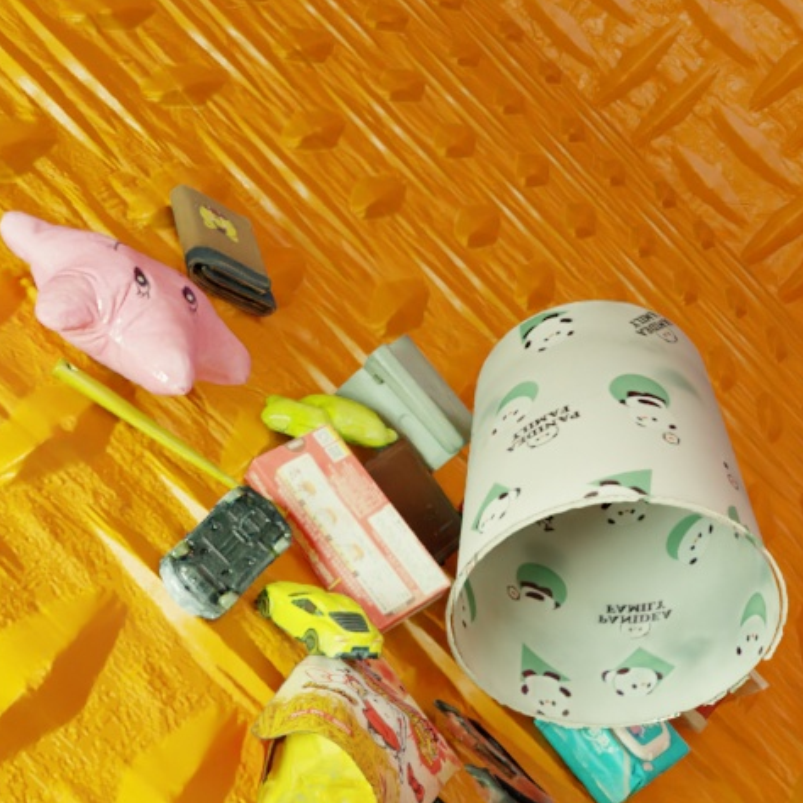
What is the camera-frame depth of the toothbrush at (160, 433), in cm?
105.5
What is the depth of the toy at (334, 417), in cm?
120.4
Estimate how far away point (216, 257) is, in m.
1.28
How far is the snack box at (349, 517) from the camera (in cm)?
111.0
